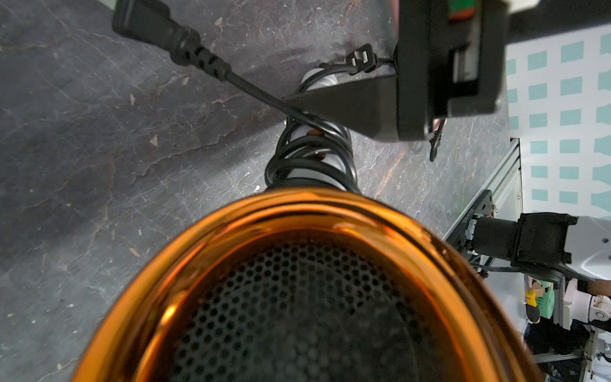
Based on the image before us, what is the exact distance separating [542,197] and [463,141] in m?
0.408

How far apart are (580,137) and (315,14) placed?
64.4cm

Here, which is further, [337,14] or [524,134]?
[524,134]

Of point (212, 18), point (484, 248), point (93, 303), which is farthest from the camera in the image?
point (484, 248)

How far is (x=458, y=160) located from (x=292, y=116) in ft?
1.214

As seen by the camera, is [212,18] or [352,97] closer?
[352,97]

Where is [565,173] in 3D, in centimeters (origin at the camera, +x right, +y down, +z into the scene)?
(59.3, -3.7, 55.7)

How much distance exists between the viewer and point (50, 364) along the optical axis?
0.423 ft

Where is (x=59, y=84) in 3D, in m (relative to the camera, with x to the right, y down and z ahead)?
(-0.125, -0.050, 0.124)

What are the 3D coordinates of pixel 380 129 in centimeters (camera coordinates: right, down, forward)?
(3.3, -2.6, 10.9)

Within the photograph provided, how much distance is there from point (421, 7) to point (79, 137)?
6.65 inches

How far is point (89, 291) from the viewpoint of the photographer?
136mm

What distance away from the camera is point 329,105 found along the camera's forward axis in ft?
0.405

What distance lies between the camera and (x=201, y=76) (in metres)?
0.163

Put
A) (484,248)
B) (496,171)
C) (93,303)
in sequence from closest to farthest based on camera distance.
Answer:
1. (93,303)
2. (484,248)
3. (496,171)

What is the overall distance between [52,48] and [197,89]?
0.223ft

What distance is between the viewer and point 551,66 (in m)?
0.496

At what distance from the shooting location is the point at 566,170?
55.4 centimetres

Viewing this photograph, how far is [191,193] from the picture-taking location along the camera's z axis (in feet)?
0.538

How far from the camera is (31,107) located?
0.119 meters

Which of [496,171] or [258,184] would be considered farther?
[496,171]

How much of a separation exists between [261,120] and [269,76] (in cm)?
3.2

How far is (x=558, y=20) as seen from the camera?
0.079 m
